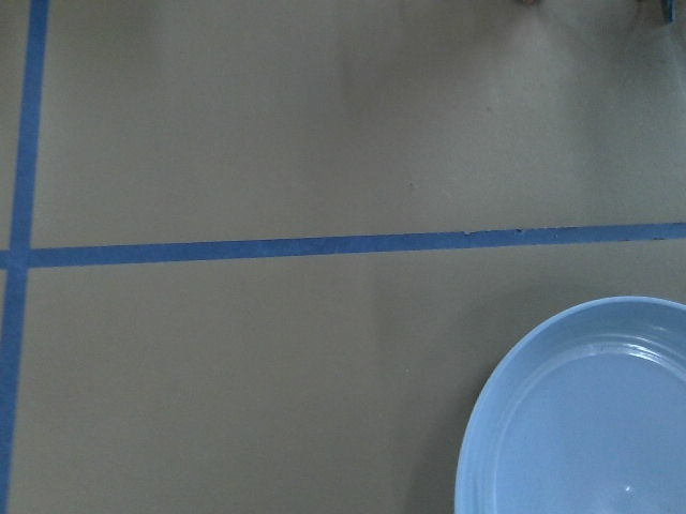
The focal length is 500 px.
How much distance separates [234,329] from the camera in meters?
0.253

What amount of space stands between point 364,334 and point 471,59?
18.2 cm

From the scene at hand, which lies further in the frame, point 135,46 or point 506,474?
point 135,46

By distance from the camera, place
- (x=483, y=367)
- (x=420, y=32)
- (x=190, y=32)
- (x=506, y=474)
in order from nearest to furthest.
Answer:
(x=506, y=474) → (x=483, y=367) → (x=190, y=32) → (x=420, y=32)

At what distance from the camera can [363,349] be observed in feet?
0.849

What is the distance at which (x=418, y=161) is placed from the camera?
0.287m

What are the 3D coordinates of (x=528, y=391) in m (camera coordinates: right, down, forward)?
(0.094, 0.067, 0.252)

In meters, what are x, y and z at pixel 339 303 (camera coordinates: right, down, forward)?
(-0.002, 0.023, 0.263)

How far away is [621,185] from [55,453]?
337 mm

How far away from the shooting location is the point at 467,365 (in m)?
0.264

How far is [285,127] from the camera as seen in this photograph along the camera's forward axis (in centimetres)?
28.1

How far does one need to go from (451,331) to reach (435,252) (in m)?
0.044

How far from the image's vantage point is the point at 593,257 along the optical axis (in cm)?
28.7

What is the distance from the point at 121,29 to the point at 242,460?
24.4 centimetres

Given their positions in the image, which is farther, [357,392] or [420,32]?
[420,32]

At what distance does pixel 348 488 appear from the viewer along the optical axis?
24.3 centimetres

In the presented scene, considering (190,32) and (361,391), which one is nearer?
(361,391)

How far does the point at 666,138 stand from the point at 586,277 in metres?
0.112

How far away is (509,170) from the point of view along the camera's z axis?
293mm

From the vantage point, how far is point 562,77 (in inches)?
12.31

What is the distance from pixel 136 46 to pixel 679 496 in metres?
0.377

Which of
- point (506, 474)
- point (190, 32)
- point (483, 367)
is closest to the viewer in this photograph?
point (506, 474)

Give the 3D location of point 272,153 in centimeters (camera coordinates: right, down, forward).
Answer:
(-3.9, -5.9, 27.7)
